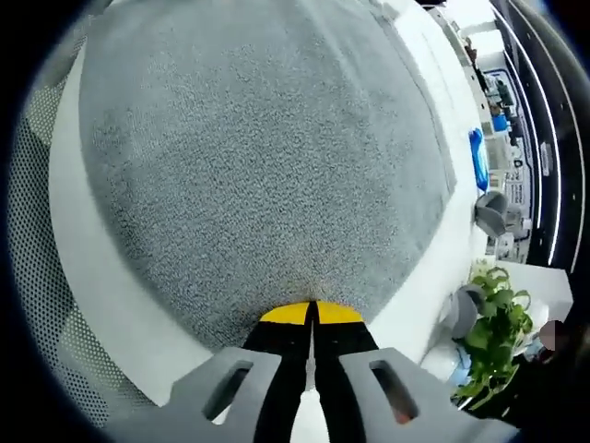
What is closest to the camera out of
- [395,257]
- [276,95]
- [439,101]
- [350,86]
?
[276,95]

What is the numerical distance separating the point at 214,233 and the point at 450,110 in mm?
437

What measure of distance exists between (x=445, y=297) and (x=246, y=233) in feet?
1.340

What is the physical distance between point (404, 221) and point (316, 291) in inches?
4.12

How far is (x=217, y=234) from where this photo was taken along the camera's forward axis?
3.46 inches

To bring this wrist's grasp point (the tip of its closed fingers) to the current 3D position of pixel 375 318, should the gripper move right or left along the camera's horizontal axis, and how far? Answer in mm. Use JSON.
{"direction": "right", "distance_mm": 56}

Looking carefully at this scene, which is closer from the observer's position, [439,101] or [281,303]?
[281,303]

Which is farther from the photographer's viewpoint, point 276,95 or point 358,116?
point 358,116

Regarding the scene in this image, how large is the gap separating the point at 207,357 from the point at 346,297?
4.22 inches

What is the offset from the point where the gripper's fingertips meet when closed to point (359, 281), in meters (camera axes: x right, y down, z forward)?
(0.029, -0.004, 0.012)

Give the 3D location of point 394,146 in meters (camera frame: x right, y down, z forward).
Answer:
(0.077, -0.060, 0.151)

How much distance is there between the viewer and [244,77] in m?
0.086

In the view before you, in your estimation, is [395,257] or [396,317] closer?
[395,257]

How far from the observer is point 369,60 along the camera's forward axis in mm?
135

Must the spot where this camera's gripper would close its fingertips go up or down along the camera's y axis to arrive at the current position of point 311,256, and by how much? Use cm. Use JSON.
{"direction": "up", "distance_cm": 3.0}

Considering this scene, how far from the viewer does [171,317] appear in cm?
7.5

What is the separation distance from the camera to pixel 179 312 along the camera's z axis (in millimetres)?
77

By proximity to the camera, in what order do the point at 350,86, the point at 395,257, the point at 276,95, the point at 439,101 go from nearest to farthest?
the point at 276,95 < the point at 350,86 < the point at 395,257 < the point at 439,101

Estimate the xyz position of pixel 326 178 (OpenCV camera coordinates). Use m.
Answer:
(0.013, -0.022, 0.117)

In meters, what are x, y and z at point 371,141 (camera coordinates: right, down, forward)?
(0.049, -0.056, 0.136)

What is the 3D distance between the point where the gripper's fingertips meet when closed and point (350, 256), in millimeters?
33

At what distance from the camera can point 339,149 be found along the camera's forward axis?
0.121 meters

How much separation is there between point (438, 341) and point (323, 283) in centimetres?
48.4

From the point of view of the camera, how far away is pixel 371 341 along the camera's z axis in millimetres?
65

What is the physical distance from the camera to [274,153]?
9.9 centimetres

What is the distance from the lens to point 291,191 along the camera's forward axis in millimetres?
106
